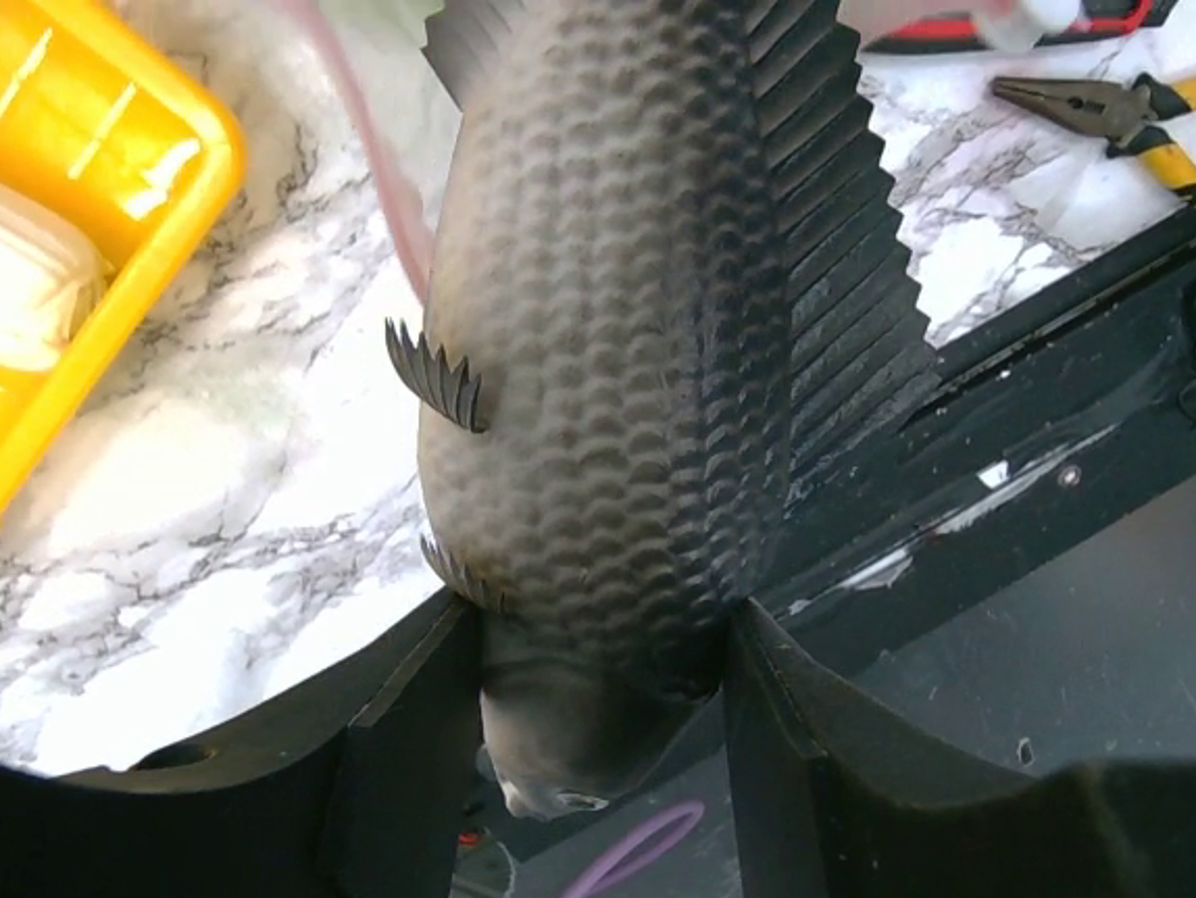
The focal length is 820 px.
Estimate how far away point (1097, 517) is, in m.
0.45
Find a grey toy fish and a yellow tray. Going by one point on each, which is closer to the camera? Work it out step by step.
Grey toy fish: at (657, 334), depth: about 10.9 cm
Yellow tray: at (78, 115), depth: about 28.3 cm
Comparison: 10.9 < 28.3
Closer: grey toy fish
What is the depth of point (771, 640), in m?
0.11
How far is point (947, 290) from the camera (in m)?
0.38
